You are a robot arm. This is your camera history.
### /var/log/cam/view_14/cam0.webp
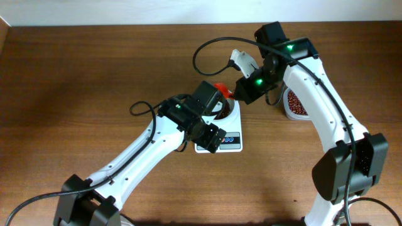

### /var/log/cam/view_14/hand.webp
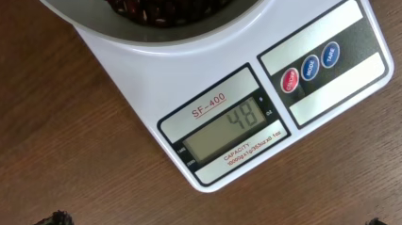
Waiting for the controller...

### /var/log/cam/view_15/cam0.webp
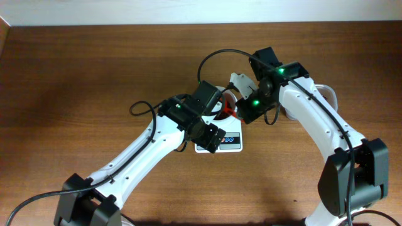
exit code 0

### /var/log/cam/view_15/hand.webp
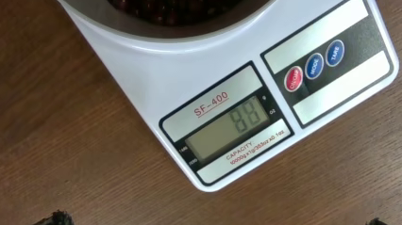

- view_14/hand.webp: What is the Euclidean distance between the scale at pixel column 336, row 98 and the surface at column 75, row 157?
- Around 183 mm
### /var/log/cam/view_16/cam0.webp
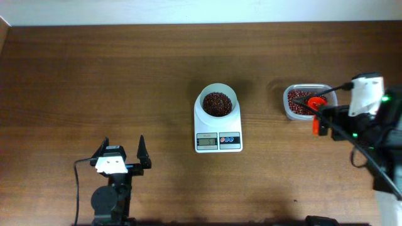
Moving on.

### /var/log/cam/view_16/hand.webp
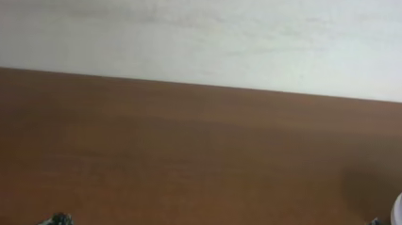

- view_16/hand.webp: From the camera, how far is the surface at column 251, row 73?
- Around 608 mm
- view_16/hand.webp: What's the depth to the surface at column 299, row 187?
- Around 362 mm
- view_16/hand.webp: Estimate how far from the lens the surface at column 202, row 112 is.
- Around 524 mm
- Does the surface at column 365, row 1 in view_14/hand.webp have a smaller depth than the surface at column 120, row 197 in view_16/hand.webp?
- Yep
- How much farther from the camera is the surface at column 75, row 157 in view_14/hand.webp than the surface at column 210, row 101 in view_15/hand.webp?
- 34 mm
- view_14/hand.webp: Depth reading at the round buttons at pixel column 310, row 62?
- Around 185 mm
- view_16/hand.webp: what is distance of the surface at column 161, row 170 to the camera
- Around 384 mm
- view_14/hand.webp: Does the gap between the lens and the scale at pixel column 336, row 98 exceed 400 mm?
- Nope
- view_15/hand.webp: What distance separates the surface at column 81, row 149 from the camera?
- Around 218 mm
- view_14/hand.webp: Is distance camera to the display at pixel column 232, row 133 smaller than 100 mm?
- Nope
